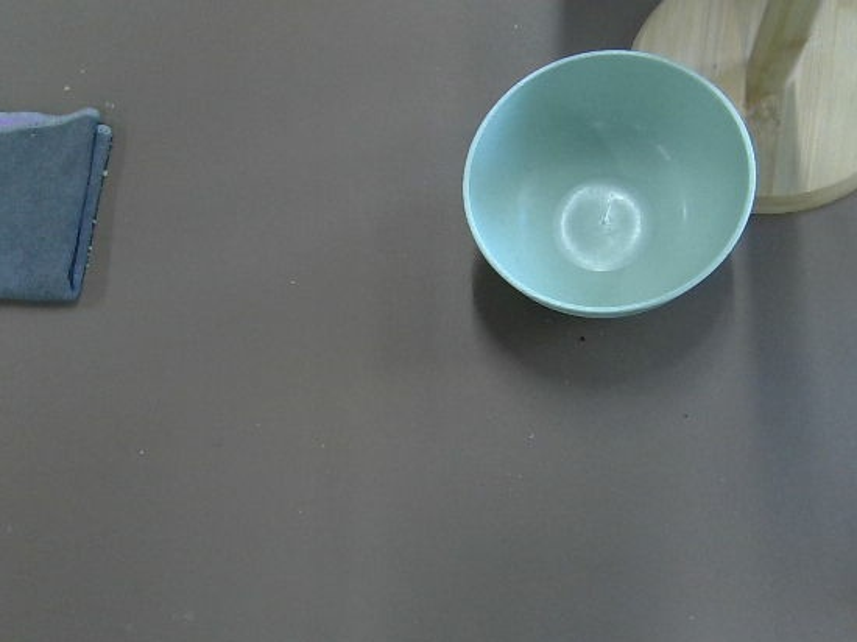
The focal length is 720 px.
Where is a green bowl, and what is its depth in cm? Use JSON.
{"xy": [611, 164], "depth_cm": 38.5}
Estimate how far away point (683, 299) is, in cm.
37.6
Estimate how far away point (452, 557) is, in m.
0.368
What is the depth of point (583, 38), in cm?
41.9
